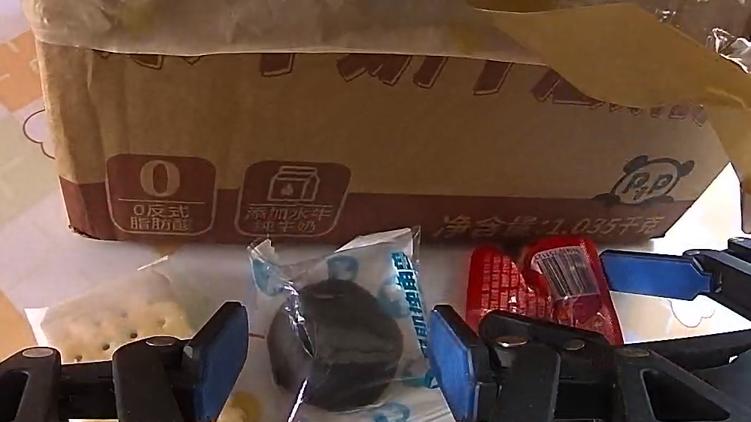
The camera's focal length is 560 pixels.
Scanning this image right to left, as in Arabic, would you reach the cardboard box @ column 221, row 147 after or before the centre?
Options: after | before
after
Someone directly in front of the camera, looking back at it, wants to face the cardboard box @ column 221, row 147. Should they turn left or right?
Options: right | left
right
